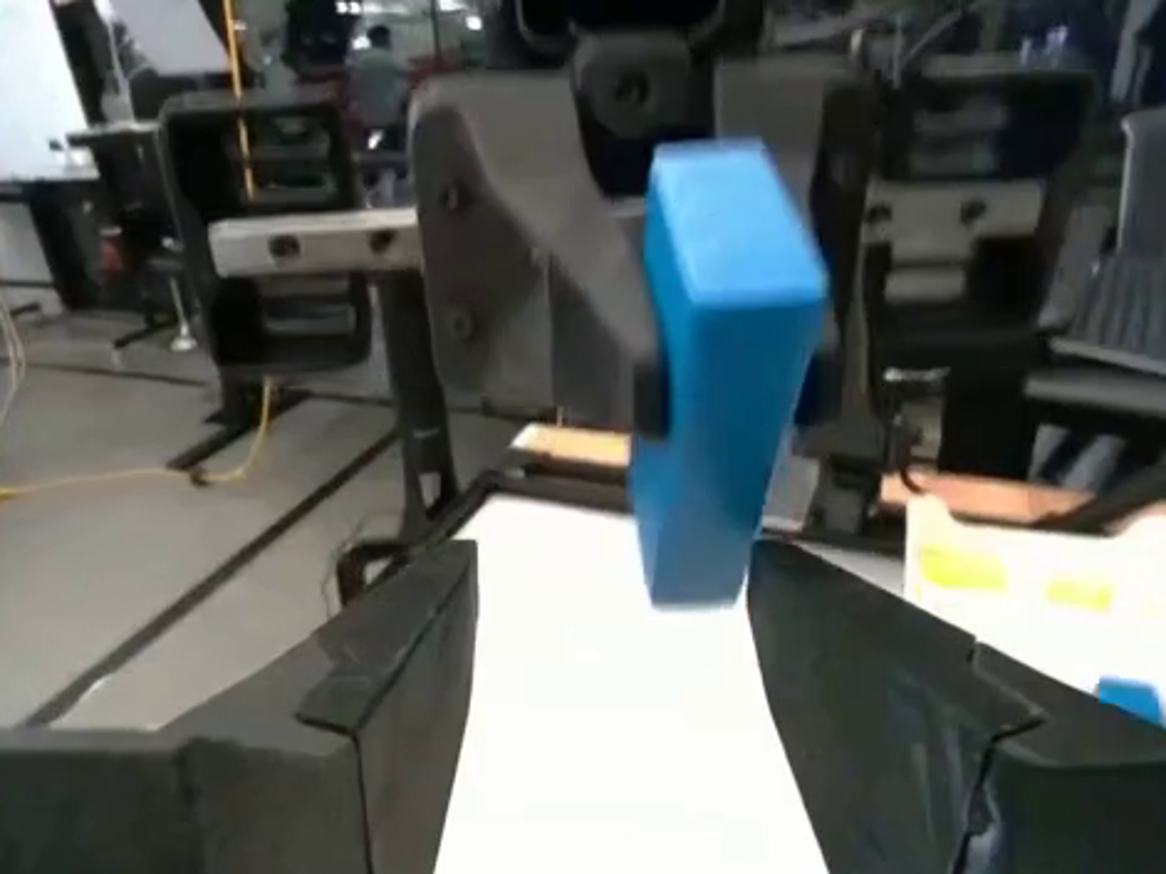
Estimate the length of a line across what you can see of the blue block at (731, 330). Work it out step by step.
Actual span: about 6.2 cm
Opposite edges: (716, 603), (742, 141)
Span in pixels = sqrt((742 - 716)^2 + (603 - 141)^2) = 463 px
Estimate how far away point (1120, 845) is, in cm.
4.5
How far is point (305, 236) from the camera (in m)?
0.158
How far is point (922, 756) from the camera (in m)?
0.065
